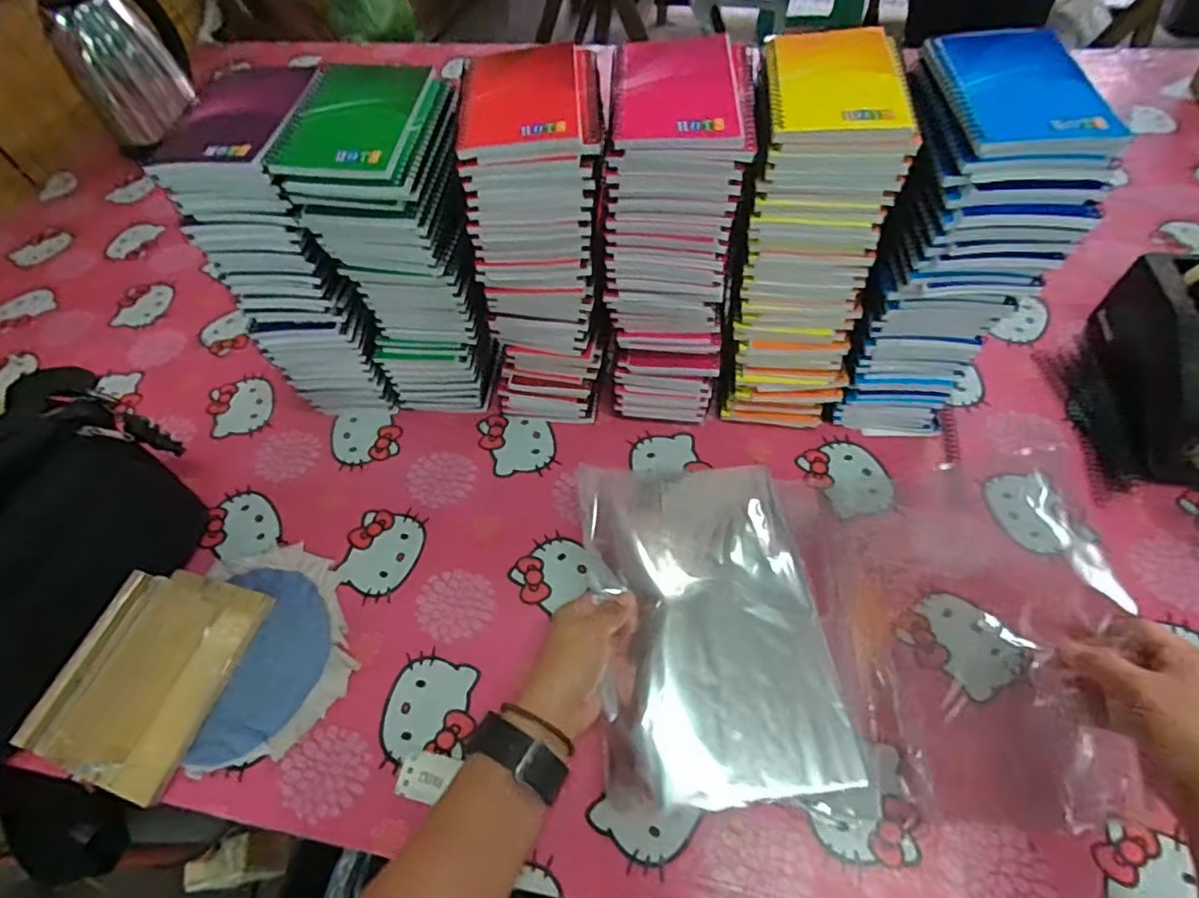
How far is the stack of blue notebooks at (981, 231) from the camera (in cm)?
48.5
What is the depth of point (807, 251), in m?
0.45
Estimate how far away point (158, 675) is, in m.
0.42
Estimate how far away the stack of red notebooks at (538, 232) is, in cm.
52.0
